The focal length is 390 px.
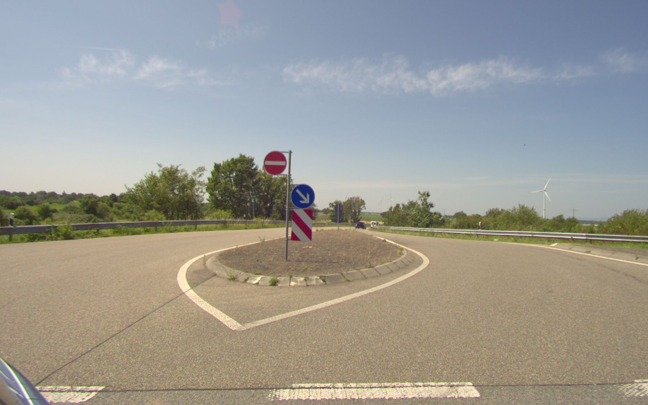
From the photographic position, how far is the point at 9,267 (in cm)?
900

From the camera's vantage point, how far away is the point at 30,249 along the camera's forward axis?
1283cm

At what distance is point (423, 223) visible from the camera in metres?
45.8

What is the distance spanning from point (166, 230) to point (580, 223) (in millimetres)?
54078

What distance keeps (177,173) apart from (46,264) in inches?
892

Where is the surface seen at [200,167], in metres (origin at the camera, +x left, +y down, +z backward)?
(11.62, -3.18, -36.49)

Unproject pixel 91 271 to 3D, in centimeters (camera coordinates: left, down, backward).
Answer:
(504, 146, -853)

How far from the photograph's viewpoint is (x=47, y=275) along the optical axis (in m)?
8.09

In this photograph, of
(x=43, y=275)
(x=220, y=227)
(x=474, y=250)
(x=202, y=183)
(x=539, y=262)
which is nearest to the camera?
(x=43, y=275)

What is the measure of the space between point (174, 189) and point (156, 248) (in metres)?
19.1

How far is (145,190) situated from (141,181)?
187 cm

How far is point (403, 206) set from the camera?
63.7m

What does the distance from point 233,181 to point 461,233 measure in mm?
25444

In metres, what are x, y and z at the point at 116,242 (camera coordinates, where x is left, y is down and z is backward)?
(8.26, 1.54, -15.60)

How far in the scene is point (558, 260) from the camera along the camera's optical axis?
1099 cm

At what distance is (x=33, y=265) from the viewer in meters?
9.30

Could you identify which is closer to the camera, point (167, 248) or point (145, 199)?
point (167, 248)

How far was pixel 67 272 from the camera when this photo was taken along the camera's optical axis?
8.44 metres

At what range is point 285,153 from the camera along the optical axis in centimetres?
965

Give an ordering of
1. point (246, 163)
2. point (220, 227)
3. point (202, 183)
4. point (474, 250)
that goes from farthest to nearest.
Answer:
point (246, 163), point (202, 183), point (220, 227), point (474, 250)

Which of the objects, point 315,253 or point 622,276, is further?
point 315,253

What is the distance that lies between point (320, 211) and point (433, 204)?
41692 mm

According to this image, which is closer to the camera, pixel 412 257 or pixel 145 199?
pixel 412 257
